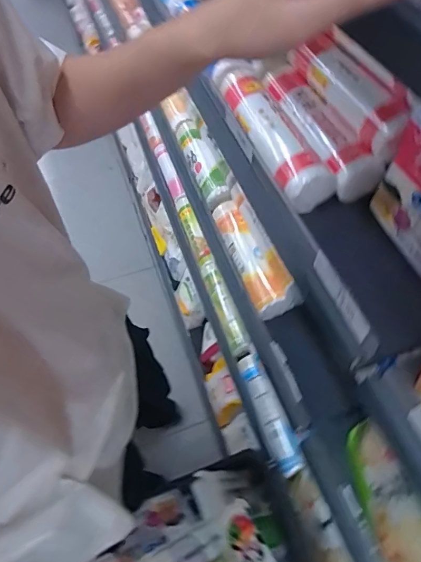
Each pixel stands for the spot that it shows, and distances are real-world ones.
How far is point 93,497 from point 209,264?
28.71 inches

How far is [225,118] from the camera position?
625 mm

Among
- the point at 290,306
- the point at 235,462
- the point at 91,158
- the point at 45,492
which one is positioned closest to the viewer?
the point at 45,492

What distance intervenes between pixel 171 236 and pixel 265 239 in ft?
2.42

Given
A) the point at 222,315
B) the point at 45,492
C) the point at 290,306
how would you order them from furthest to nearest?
the point at 222,315 → the point at 290,306 → the point at 45,492

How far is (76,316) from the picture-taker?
40.0 centimetres

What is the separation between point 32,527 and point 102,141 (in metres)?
1.78

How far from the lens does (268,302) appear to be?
2.424ft

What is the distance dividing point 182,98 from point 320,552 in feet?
3.31

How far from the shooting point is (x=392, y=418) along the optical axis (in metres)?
0.43

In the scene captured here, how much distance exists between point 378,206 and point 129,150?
1.50m

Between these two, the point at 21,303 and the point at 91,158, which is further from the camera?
the point at 91,158

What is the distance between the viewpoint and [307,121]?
0.56 m

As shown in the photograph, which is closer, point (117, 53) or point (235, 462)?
point (117, 53)

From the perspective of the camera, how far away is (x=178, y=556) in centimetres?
53.6

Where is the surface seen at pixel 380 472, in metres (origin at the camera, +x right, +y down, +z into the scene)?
(0.227, 0.247, 0.610)

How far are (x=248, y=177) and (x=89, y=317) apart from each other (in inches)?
12.03

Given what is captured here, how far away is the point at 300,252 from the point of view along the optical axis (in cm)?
50.9

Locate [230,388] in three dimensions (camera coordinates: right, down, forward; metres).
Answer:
(0.056, 0.283, 1.217)

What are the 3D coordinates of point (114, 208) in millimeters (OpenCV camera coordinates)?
(-499, -394, 2111)

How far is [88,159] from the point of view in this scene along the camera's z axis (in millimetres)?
1951

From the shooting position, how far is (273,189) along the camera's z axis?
1.747 ft

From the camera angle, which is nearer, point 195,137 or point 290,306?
point 290,306
